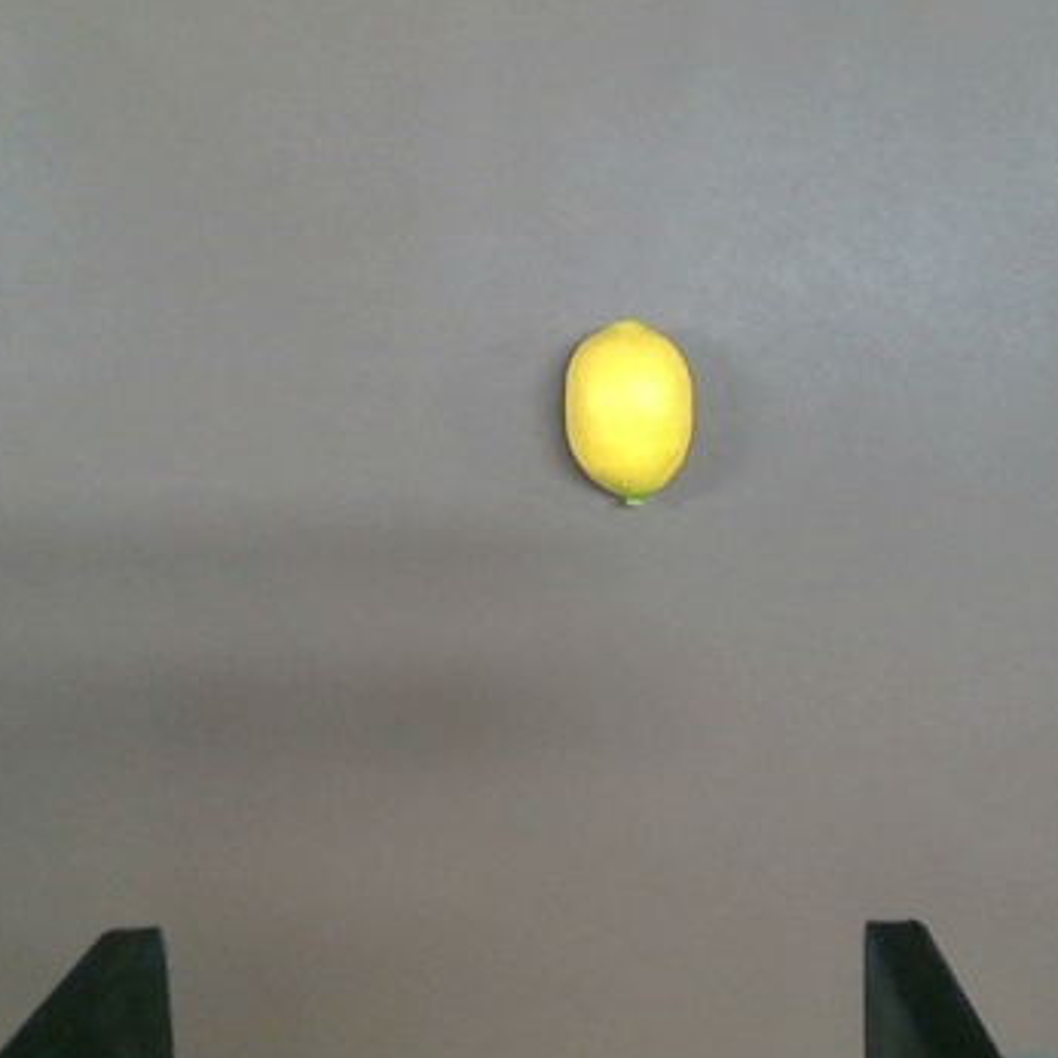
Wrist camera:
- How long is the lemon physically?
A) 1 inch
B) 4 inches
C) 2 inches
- B
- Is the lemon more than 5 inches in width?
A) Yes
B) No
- B
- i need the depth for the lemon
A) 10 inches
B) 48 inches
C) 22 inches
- C
